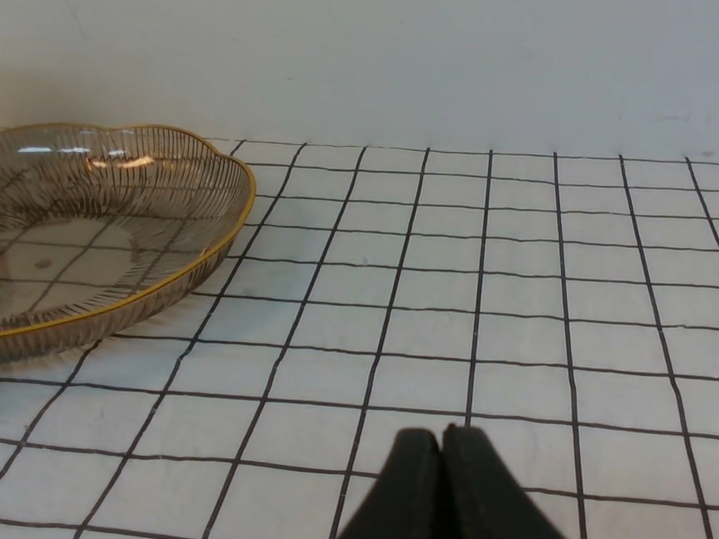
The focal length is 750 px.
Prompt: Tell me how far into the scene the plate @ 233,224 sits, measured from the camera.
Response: About 0.425 m.

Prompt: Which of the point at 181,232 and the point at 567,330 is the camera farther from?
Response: The point at 181,232.

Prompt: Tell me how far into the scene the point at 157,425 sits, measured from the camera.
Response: About 0.343 m.

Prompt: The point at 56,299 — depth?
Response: About 0.424 m.

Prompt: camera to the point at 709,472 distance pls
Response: About 0.303 m.

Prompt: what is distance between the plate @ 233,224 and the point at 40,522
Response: About 0.182 m.

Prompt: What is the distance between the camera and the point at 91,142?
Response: About 0.524 m.

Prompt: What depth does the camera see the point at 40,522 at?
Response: About 0.302 m.

